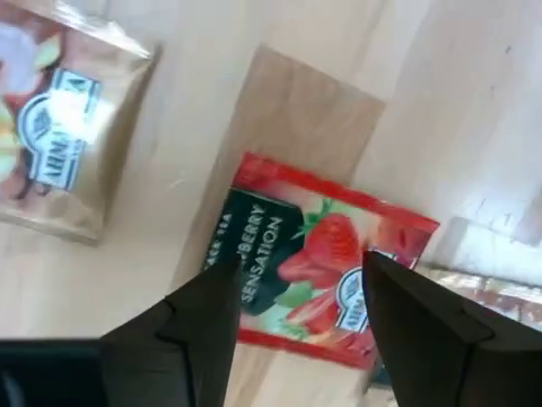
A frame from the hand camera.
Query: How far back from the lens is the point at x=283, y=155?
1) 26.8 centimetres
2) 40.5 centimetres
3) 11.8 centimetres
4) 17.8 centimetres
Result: 3) 11.8 centimetres
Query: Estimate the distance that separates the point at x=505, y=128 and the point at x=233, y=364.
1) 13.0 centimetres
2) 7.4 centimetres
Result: 1) 13.0 centimetres
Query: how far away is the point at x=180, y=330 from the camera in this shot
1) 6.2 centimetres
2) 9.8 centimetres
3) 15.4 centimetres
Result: 1) 6.2 centimetres
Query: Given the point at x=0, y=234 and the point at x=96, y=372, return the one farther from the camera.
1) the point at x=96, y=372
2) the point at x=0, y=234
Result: 2) the point at x=0, y=234
